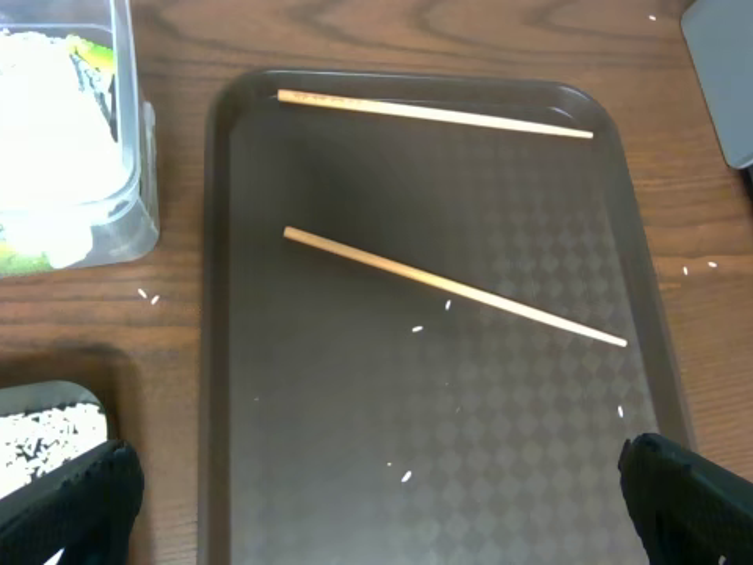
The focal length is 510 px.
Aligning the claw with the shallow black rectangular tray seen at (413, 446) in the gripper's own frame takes 18 mm to the right and 150 mm down.
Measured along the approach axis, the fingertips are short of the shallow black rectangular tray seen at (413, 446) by 160 mm.
